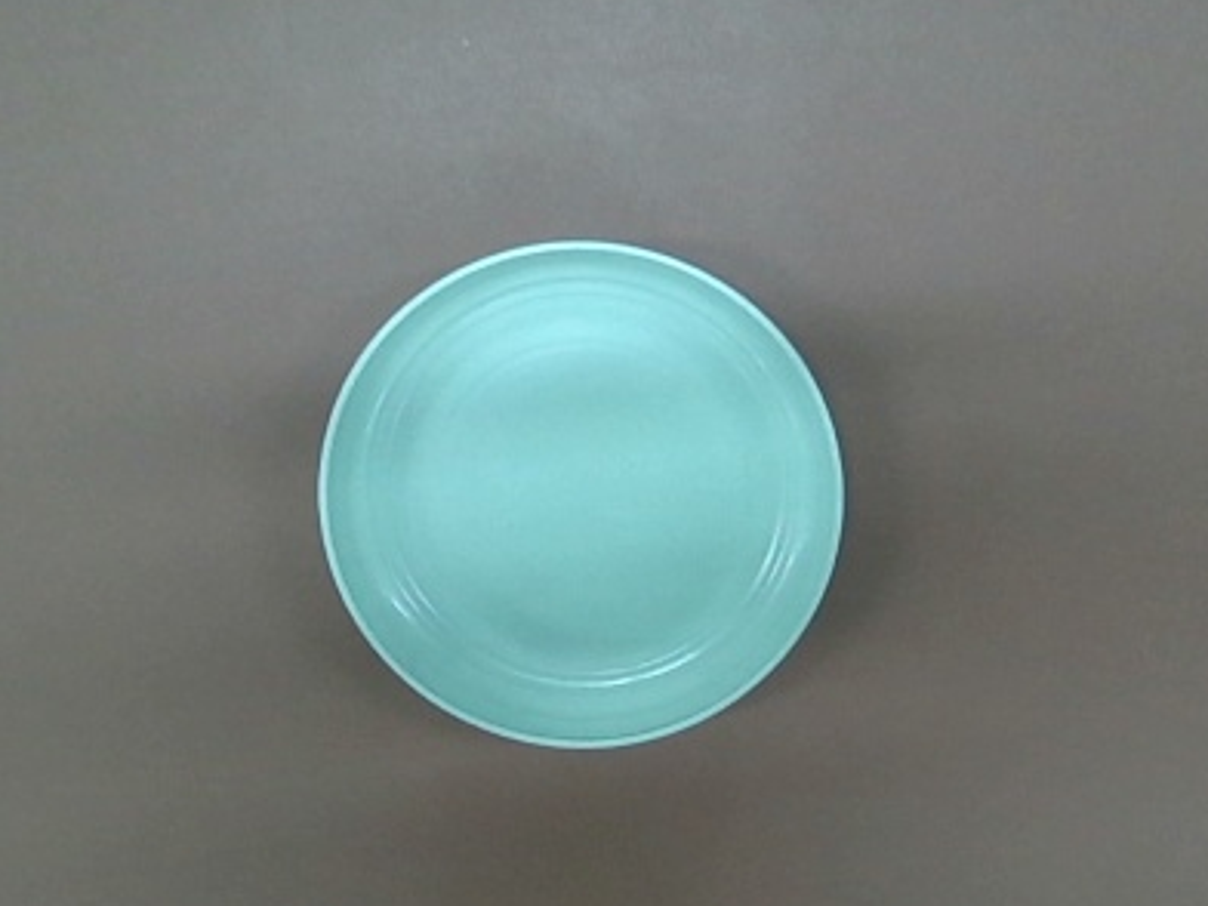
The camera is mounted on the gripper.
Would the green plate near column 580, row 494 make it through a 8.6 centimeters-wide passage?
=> no
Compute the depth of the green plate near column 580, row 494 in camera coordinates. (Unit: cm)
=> approximately 47.1 centimeters
